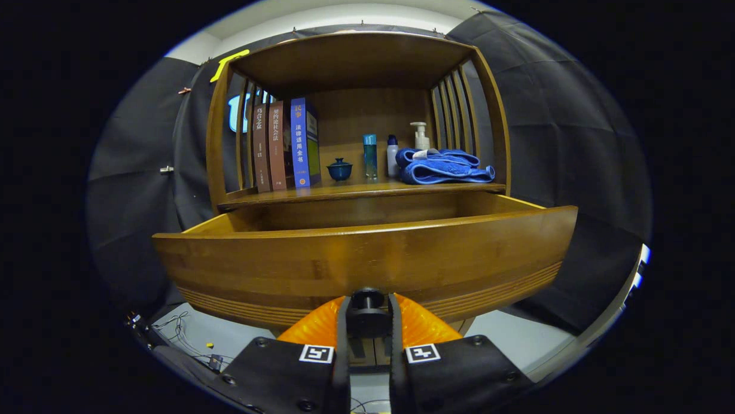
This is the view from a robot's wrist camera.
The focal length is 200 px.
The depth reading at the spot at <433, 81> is 490 millimeters.
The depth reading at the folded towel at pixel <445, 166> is 328 millimeters.
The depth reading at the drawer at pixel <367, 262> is 136 millimeters.
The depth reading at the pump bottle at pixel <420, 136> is 523 millimeters.
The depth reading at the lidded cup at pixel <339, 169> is 514 millimeters.
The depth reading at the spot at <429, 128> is 599 millimeters.
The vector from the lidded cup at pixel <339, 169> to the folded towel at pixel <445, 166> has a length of 284 millimeters.
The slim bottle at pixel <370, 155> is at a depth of 531 millimeters.
